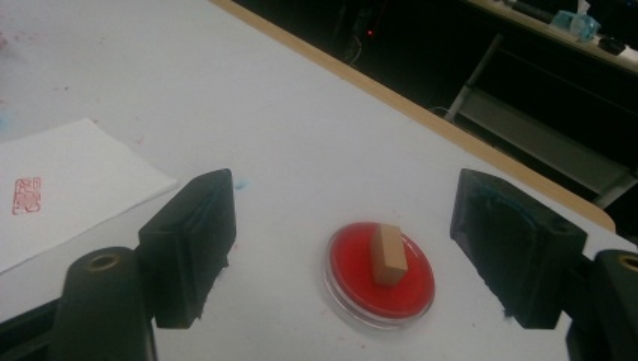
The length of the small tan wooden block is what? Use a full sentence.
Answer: Based on the photo, the length of the small tan wooden block is estimated at 4 cm.
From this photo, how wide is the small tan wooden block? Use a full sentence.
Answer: Side to side, the width of the small tan wooden block is about 2 cm.
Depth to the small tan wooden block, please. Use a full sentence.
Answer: Looking through the camera, the small tan wooden block is about 21 cm away.
